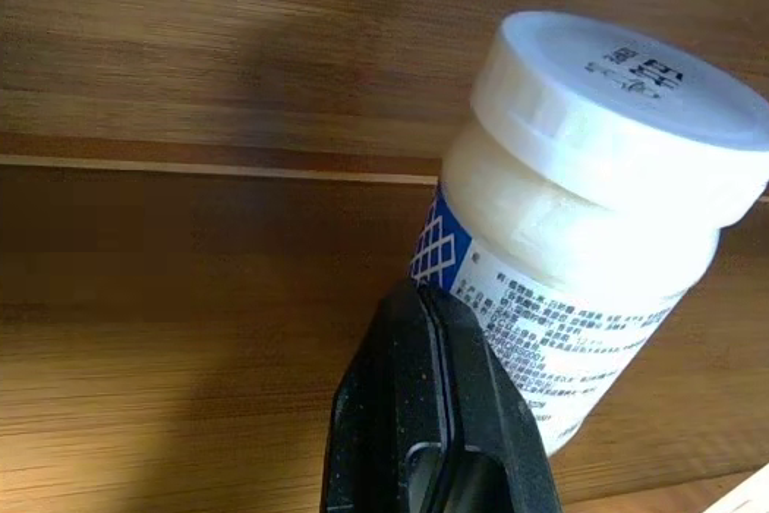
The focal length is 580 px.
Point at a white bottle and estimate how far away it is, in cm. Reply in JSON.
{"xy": [598, 172], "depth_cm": 8.6}
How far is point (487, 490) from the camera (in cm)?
7.0
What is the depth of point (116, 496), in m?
0.129
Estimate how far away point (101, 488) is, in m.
0.129
